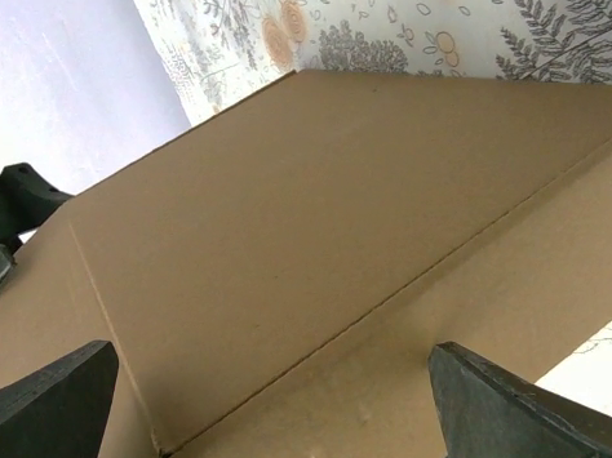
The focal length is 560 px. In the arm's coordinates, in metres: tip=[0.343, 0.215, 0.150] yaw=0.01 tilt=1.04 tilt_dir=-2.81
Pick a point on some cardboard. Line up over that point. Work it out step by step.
Cardboard: pixel (382, 216)
Going straight down, the gripper lands at: (273, 343)
Error right in the picture ≈ -0.020 m (measured in the arm's xy plane; from this camera angle, the point appears right of the landing spot)
Error up in the picture ≈ -0.011 m (measured in the arm's xy plane; from this camera angle, the point appears above the landing spot)
Picture right, in the arm's axes = (cos(yaw), sin(yaw)) = (cos(0.01), sin(0.01)) = (1.000, 0.010)
Picture up, in the arm's axes = (-sin(yaw), cos(yaw)) = (-0.010, 1.000)
Move = error right × picture right + error up × picture up = -0.020 × (1.000, 0.010) + (-0.011) × (-0.010, 1.000) = (-0.020, -0.011) m
Goal = tip + move = (0.343, 0.215) + (-0.020, -0.011) = (0.323, 0.204) m
Length of the move = √((-0.020)² + (-0.011)²) = 0.023 m
Lined up before moving (within 0.02 m)? 0.023 ≥ 0.02, so no
